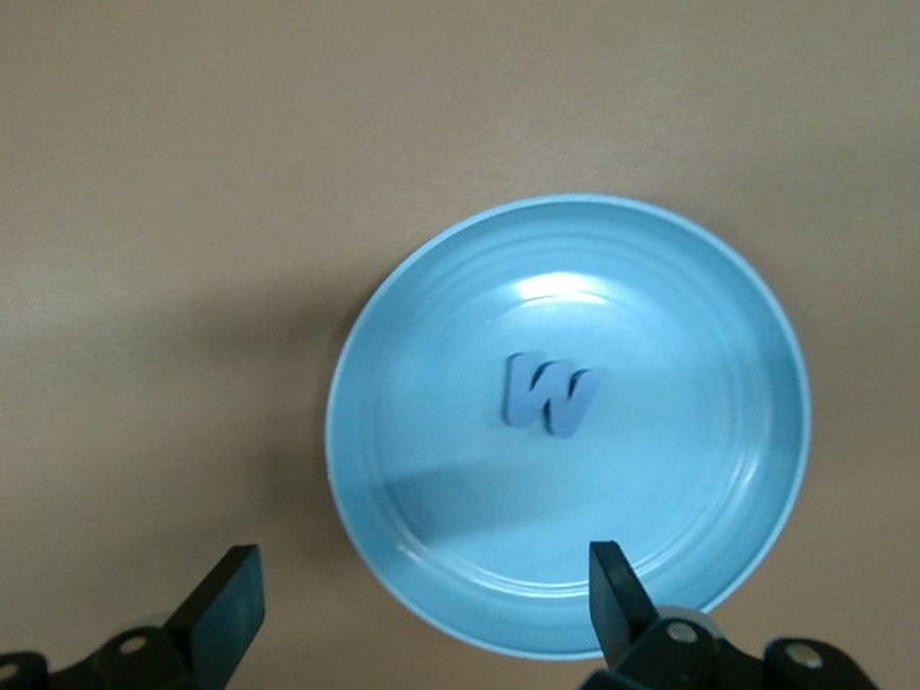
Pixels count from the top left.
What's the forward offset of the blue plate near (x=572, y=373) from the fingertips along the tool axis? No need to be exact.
82mm
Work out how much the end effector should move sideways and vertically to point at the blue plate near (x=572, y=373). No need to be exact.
right by 59mm, up by 39mm
